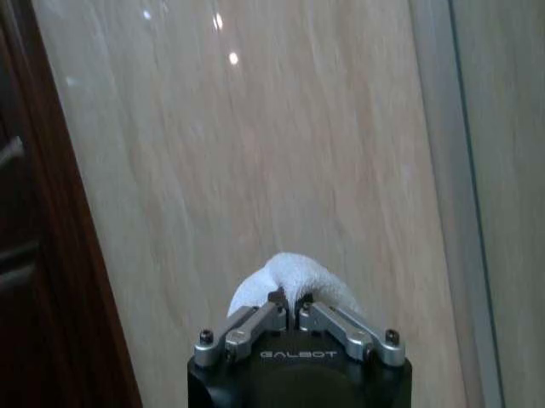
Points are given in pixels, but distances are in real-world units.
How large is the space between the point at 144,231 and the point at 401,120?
1.226 feet

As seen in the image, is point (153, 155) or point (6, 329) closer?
point (153, 155)

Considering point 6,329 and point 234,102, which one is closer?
point 234,102

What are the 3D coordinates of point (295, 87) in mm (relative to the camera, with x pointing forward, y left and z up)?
(365, -24, 122)

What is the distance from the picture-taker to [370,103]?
0.362 meters

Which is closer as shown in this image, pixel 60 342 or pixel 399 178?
pixel 399 178

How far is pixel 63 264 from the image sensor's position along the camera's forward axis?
388 millimetres

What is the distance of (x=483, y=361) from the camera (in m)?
0.361

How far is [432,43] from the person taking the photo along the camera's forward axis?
31.9cm

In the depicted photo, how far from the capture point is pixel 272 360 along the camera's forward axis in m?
0.127

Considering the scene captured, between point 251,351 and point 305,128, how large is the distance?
0.276 meters

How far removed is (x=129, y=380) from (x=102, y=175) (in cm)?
23.3

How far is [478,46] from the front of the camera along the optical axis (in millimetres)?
337

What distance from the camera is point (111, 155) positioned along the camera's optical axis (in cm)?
38.5

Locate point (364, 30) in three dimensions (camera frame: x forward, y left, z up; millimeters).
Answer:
(354, -114, 174)

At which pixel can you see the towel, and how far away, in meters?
(289, 275), 0.189 meters

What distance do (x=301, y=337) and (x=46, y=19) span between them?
46.6 cm

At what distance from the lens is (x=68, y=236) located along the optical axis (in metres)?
0.383
